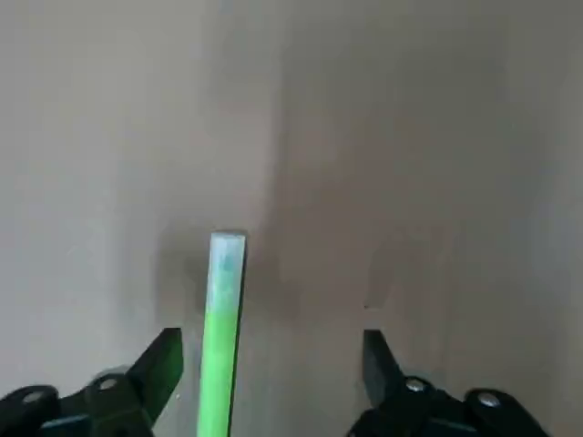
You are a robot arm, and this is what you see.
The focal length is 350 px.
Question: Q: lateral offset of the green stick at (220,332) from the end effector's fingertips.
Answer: About 2.4 cm to the left, I think.

